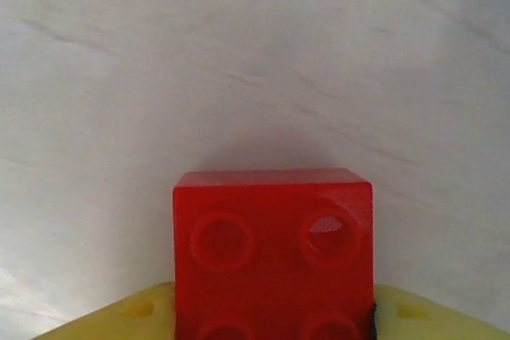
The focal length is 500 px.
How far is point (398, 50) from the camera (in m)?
0.099
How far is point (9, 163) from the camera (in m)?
0.096
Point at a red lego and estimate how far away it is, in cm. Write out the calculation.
Location: (275, 339)
Endpoints: (175, 301), (373, 298)
Apparent span = sqrt((373 - 175)^2 + (301 - 298)^2) = 198 px
Real span: about 3.0 cm
Distance = focal length * real span / apparent span = 500 * 3.0 / 198 = 7.6 cm
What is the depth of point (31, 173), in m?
0.097
